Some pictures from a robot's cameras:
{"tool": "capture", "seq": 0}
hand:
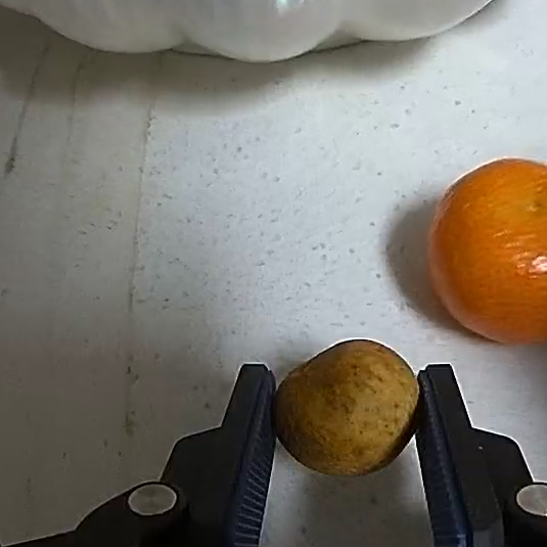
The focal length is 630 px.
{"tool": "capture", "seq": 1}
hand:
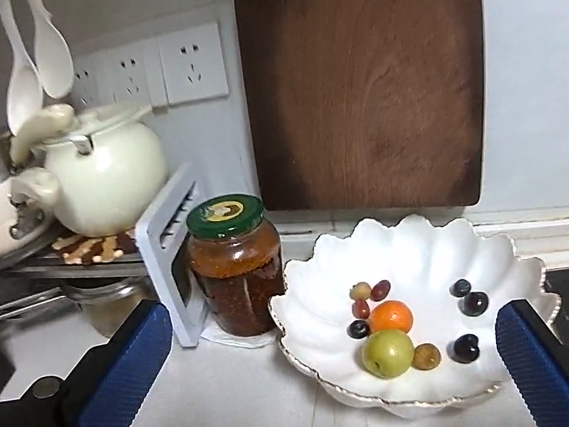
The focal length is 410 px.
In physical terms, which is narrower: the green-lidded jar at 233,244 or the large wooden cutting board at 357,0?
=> The green-lidded jar
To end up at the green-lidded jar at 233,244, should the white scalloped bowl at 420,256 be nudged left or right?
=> Left
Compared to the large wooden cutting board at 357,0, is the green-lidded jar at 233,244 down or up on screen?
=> Down
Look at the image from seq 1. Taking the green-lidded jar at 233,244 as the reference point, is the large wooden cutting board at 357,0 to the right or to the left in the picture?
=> Right
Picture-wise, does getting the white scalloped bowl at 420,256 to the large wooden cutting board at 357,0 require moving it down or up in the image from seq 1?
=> Up
